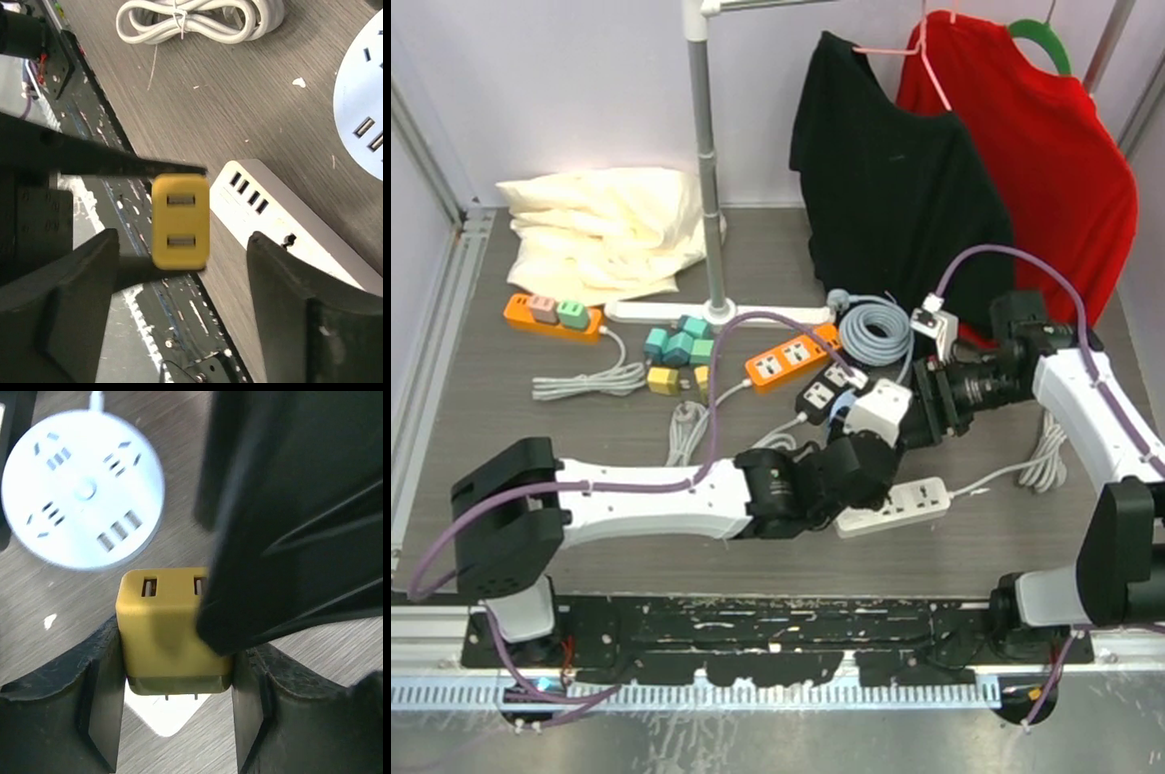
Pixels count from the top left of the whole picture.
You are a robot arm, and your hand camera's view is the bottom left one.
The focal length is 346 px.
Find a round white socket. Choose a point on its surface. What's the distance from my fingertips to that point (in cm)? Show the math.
Where the fingertips would meet: at (176, 626), depth ≈ 14.9 cm
Round white socket: at (82, 489), depth ≈ 23.1 cm
Forward = object depth − fingertip depth = 23.1 − 14.9 = 8.2 cm
Right of the fingertips ≈ -6.4 cm
Down from the fingertips ≈ -8.2 cm
Total distance = √(forward² + right² + down²) = √(8.2² + (-6.4)² + (-8.2)²) = 13.2 cm
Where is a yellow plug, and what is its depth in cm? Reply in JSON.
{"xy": [163, 623], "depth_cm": 11.2}
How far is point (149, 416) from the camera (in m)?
0.276
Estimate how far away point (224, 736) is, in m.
0.255
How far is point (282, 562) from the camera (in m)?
0.069
